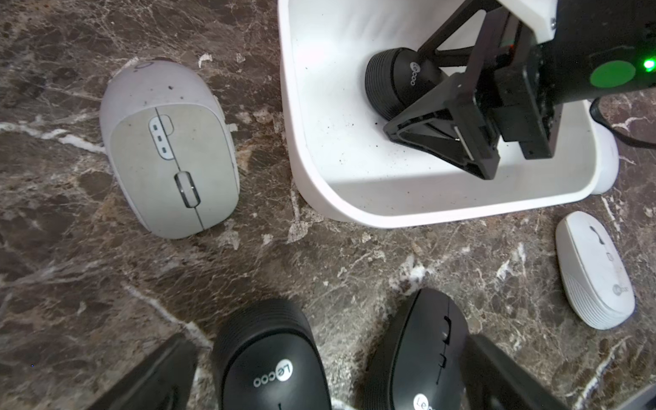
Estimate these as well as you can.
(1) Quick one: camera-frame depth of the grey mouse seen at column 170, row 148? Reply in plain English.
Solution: 0.148 m or so.
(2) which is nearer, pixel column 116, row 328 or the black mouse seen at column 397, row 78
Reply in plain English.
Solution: I'd say pixel column 116, row 328.
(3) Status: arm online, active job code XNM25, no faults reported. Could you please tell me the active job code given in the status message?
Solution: The active job code is XNM25.
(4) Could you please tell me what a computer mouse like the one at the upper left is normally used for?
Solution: Controlling a computer's pointer
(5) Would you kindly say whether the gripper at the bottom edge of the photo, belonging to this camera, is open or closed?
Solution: The gripper at the bottom edge is open, with its two fingers spread apart.
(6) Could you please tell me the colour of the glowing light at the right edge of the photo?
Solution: The glowing light is green.
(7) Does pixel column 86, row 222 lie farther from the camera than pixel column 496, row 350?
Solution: yep
